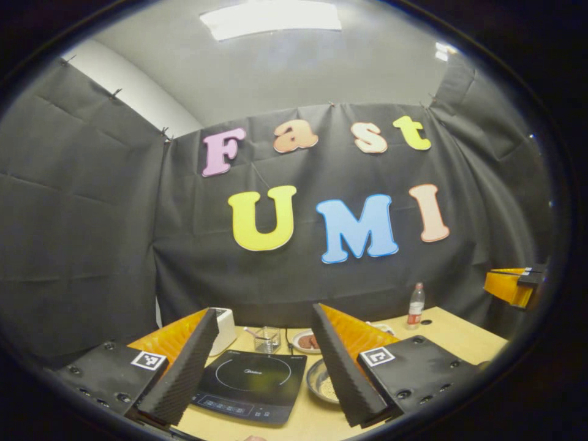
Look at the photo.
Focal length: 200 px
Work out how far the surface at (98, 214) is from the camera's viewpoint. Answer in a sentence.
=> The surface at (98, 214) is at a depth of 60.4 centimetres.
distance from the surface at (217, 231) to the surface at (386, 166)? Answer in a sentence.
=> The vector from the surface at (217, 231) to the surface at (386, 166) has a length of 102.2 centimetres.
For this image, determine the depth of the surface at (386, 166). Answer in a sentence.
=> The camera's distance to the surface at (386, 166) comes out to 98.3 centimetres.
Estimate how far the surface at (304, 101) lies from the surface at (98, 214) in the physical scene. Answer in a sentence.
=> The real-world distance between the surface at (98, 214) and the surface at (304, 101) is approximately 306.7 centimetres.
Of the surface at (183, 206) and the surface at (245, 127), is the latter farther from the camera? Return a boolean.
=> true
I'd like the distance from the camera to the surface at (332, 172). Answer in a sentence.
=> The estimated depth of the surface at (332, 172) from the camera is 100.2 centimetres.
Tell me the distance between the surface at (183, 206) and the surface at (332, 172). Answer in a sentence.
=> Between the surface at (183, 206) and the surface at (332, 172), the distance is 89.1 centimetres.
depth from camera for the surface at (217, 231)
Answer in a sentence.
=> Seen from the camera, the surface at (217, 231) lies at a depth of 97.1 centimetres.
